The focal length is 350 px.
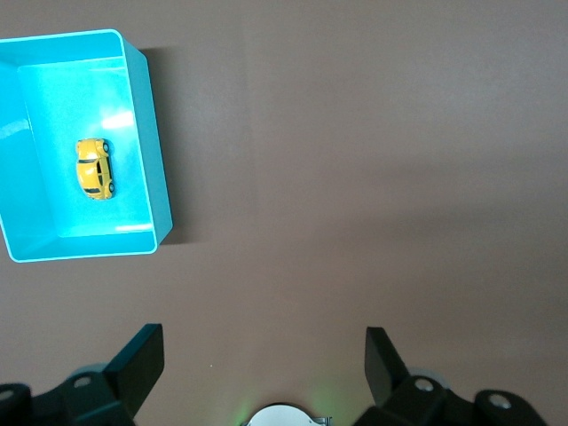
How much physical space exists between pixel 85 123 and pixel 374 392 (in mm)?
633

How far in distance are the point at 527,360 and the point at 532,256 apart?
223 millimetres

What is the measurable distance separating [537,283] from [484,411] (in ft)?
2.254

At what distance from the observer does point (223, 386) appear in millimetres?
710

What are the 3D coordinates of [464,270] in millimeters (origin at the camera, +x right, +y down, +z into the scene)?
(330, 99, 635)

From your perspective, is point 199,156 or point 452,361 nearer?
point 199,156

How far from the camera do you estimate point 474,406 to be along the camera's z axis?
0.332 feet

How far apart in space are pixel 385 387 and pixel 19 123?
687 millimetres

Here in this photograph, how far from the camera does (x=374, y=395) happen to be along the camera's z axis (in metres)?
0.134

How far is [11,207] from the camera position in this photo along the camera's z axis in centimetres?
54.0

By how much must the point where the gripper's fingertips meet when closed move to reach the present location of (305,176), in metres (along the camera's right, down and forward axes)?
(0.043, -0.133, 0.434)

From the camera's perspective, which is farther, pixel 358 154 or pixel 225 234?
pixel 225 234

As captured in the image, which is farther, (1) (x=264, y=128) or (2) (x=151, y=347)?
(1) (x=264, y=128)

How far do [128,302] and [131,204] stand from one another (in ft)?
0.644

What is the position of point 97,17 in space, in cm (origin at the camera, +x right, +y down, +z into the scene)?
(-30.1, -31.7, 54.2)

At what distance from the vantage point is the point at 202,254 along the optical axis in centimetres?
63.8

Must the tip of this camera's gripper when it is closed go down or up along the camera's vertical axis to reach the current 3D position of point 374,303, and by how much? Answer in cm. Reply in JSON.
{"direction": "down", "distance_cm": 10.2}

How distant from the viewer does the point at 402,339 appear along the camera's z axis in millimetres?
674

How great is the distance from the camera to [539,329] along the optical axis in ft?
2.168

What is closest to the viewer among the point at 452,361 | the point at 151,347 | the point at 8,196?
the point at 151,347

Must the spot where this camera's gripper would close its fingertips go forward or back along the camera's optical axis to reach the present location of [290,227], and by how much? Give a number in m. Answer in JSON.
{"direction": "forward", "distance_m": 0.457}

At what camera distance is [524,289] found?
641 millimetres

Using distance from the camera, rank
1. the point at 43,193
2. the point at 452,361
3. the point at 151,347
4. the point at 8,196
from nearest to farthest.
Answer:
the point at 151,347
the point at 8,196
the point at 43,193
the point at 452,361

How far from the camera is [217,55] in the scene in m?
0.553

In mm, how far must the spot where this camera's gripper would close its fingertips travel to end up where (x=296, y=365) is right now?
581

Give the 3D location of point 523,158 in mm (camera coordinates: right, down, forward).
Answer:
(404, -100, 582)

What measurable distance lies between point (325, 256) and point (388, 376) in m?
0.518
